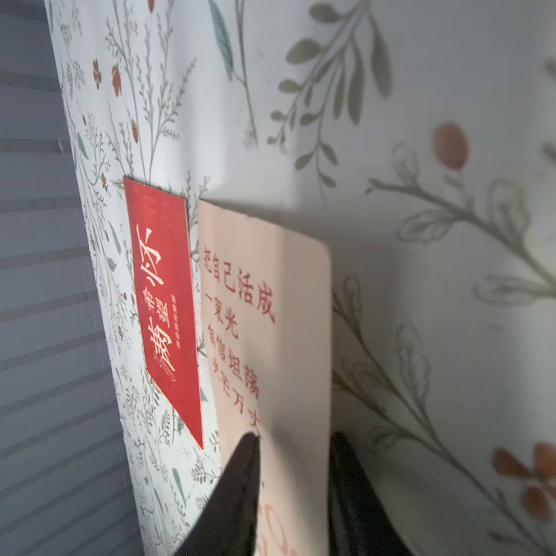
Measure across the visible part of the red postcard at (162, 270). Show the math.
Actual size ≈ 14.0 cm
Edges: (154, 188), (177, 412)
Size in the image = √((177 − 154)² + (412 − 188)²) = 225 px
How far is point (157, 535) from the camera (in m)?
0.380
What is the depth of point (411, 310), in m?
0.067
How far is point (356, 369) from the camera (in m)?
0.083
